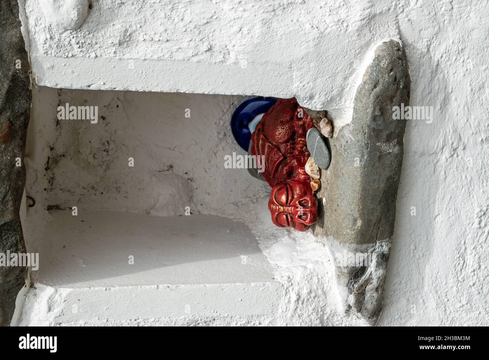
Q1. Please tell me whether the point at <482, 89> or the blue glazed ceramic piece is farther from the camera.
A1. The blue glazed ceramic piece is the farther one.

Q2. What's the depth of the gray stone slab @ <366, 183> in this frame, in centimetres?
A2. It's 72.6cm away.

Q3. Quick sanity check: the red ceramic dragon figurine more than 50cm out from the camera?
A3. yes

Q4. Taking depth into account, what's the distance between the red ceramic dragon figurine @ <287, 164> and the gray stone slab @ <366, 183>, in centimetres?
A4. I'd say 11.6cm.

Q5. Tell me the distance between the camera and the point at <421, 81>. [centimetres]
A5. Approximately 72.7cm.

